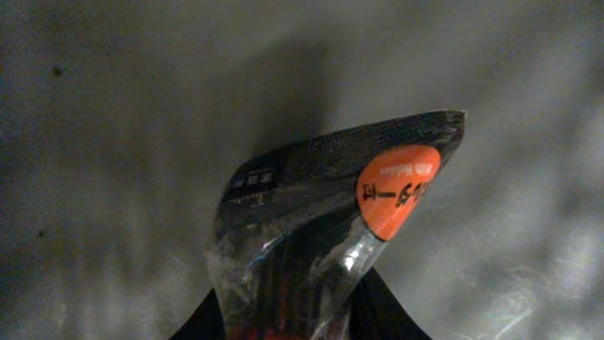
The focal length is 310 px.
Is the width of the round orange sticker at pixel (399, 173) greater than 1 inch?
no
Considering only horizontal position, should the round orange sticker at pixel (399, 173) be moved right or left to be centred in the frame?
left
